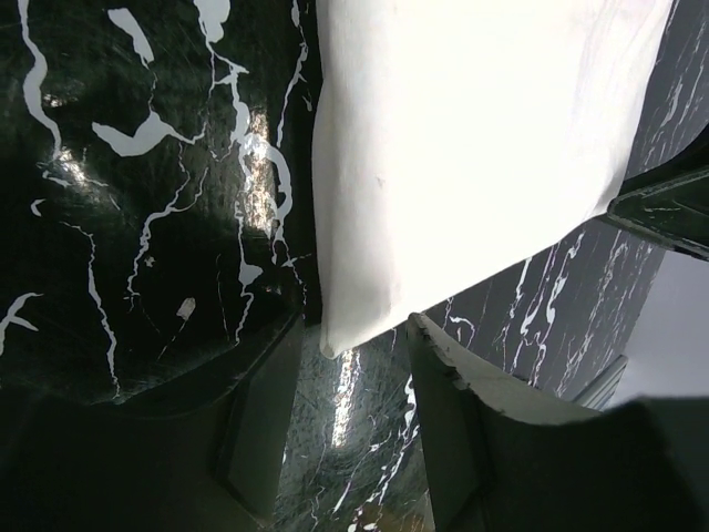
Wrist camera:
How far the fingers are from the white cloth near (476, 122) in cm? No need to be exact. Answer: 9 cm
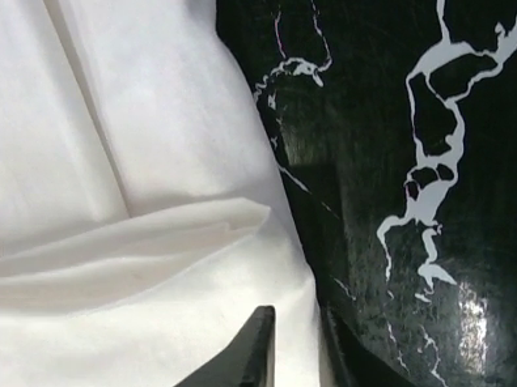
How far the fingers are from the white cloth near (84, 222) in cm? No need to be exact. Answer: 10 cm
